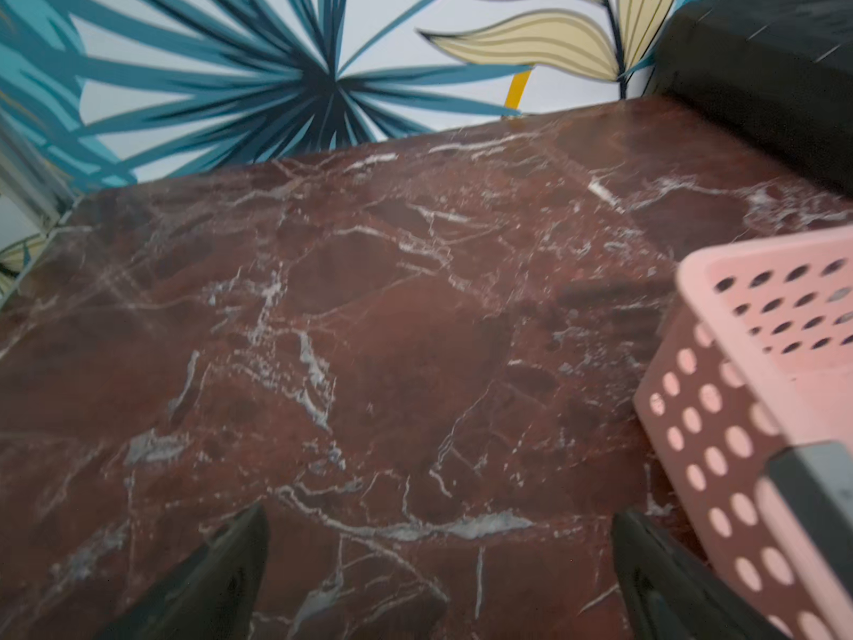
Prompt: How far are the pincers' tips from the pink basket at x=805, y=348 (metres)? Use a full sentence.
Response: The pink basket is located 0.195m from the end effector's fingertips.

